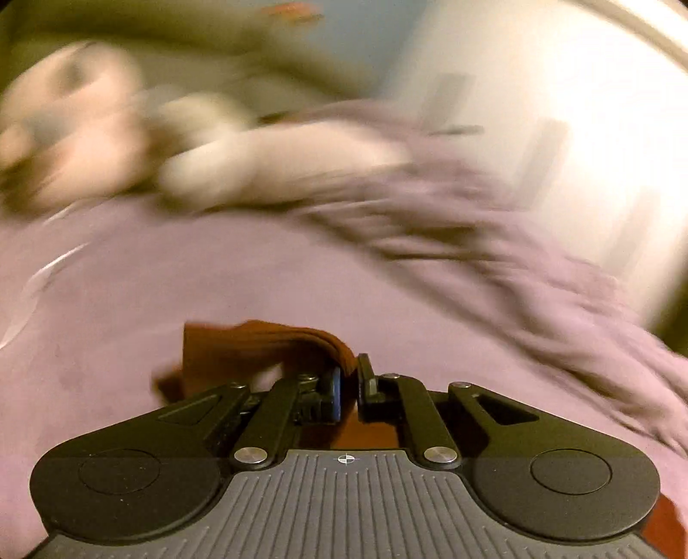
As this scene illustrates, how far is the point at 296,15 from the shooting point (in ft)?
3.309

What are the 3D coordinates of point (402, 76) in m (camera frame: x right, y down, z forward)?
(0.448, -1.612, 2.090)

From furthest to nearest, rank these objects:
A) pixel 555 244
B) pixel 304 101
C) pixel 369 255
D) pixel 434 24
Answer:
pixel 434 24, pixel 304 101, pixel 555 244, pixel 369 255

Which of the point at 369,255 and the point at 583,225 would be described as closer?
the point at 369,255

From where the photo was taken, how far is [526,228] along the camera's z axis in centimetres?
79.3

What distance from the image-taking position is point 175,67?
0.757 meters

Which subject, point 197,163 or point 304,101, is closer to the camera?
point 197,163

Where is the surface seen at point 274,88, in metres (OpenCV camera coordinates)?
(-0.276, -0.766, 1.065)

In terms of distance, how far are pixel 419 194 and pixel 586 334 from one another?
45.1cm

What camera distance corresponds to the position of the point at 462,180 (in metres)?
0.980

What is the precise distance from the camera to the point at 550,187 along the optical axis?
174.3 cm

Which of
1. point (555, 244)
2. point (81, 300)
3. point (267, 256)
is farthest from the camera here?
point (555, 244)

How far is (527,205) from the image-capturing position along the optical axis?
1.861 metres

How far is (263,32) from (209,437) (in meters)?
1.314

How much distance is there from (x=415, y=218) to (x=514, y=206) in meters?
0.490

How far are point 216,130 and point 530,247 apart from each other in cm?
75.5

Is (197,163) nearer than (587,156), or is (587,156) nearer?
(197,163)

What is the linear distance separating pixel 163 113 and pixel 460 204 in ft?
1.913

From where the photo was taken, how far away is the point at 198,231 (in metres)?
0.451

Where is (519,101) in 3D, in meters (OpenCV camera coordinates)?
(1.199, -1.258, 1.702)

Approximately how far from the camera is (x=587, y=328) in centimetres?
52.2

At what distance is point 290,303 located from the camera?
0.401 meters

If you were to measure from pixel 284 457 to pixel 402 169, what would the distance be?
79.1 cm
